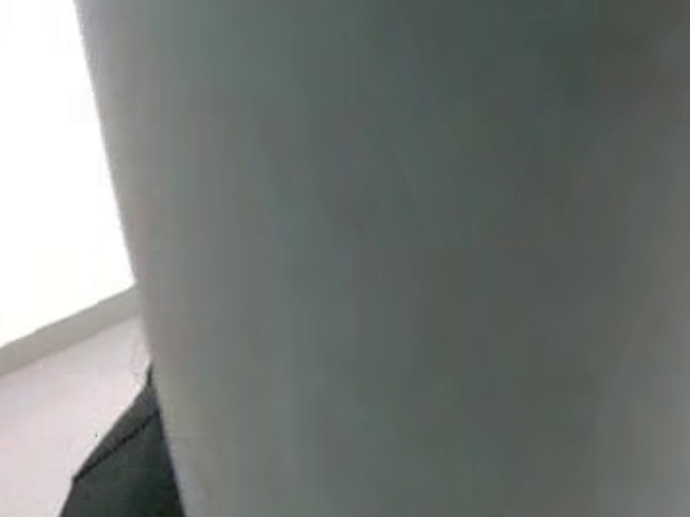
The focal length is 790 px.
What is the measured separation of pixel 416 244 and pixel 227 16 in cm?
1.6

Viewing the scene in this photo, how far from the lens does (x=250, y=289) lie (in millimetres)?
48

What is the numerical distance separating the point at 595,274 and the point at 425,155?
0.47 inches

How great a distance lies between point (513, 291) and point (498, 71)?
0.042 feet

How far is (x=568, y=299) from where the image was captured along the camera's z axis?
0.044 m

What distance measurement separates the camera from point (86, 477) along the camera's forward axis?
71 mm

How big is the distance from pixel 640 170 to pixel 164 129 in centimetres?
2.7

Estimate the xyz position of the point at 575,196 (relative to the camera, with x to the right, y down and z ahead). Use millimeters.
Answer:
(12, -3, 41)

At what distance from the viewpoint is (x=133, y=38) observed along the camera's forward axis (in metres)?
0.044

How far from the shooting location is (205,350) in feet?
0.175

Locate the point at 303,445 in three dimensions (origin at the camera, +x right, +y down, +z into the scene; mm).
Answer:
(-3, 12, 53)

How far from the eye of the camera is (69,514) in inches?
2.63

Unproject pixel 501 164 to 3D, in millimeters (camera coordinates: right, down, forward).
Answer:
(8, -5, 41)

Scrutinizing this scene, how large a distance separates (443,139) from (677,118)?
1.2 cm

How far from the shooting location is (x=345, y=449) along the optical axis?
5.2 cm

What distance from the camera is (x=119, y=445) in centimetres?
7.4

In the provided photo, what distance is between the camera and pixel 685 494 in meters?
0.053
